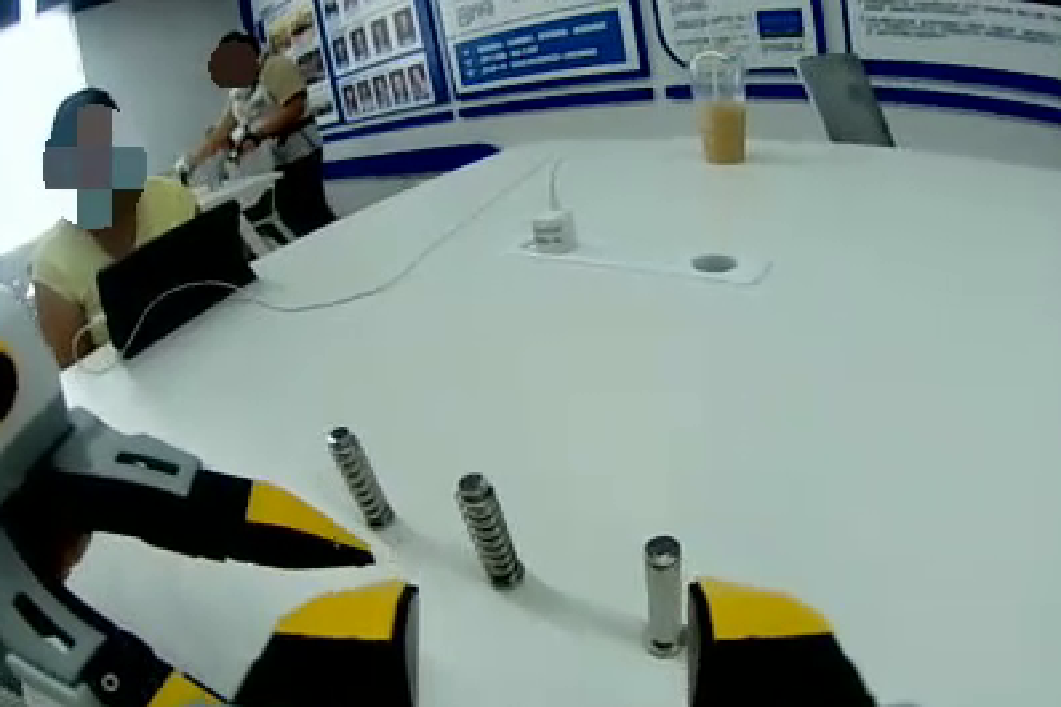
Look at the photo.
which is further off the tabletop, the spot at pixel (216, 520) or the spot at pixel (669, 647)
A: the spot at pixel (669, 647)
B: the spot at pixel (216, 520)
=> B
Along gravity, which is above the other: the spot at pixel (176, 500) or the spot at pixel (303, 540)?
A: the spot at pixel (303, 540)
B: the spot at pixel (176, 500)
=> B
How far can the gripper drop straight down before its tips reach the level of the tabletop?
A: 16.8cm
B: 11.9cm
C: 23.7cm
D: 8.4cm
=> D
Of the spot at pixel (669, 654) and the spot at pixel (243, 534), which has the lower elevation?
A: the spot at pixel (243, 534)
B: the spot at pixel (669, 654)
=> B
